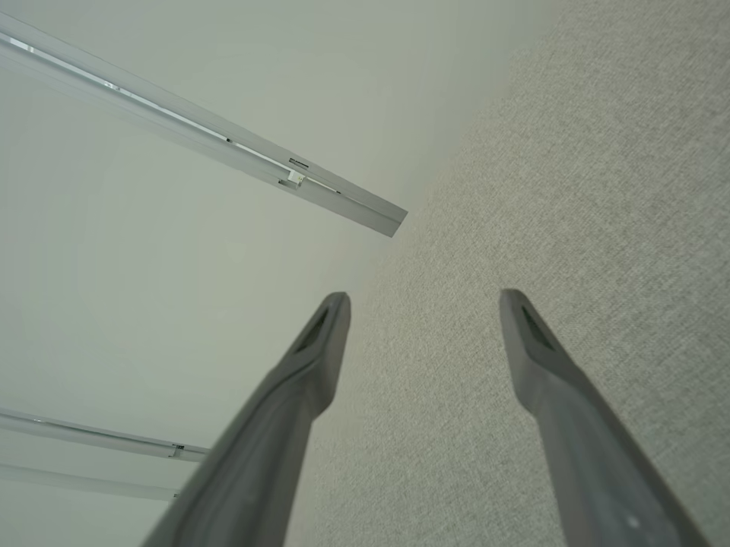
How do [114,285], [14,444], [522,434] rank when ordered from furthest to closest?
[14,444] → [114,285] → [522,434]

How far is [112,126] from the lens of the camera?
688 millimetres

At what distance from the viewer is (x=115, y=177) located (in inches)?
29.26

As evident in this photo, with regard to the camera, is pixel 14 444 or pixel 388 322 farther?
pixel 14 444

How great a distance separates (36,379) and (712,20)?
1435 mm

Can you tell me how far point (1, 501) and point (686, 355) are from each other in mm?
1477

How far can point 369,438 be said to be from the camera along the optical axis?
303mm

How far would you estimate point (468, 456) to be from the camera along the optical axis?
0.655 ft

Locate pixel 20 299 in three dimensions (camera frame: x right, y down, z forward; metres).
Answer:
(-0.773, 0.059, 0.911)

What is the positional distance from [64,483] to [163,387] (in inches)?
12.60

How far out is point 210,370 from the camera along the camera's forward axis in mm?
1061

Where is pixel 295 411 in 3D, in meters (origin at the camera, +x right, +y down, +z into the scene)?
(-0.013, 0.027, 0.076)

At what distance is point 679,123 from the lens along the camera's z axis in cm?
14.9

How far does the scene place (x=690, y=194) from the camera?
0.14m

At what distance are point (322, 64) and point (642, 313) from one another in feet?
2.07

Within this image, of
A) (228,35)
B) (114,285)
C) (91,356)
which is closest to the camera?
(228,35)

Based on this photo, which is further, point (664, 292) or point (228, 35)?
point (228, 35)

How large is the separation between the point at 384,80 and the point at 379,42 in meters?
0.06

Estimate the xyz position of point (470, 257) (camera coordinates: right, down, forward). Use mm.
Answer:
(76, -11, 261)

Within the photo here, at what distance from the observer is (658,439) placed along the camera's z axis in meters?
0.12

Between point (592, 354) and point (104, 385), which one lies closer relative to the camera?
point (592, 354)

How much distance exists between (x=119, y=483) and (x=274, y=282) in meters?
0.69

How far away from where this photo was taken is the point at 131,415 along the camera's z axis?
1.17m
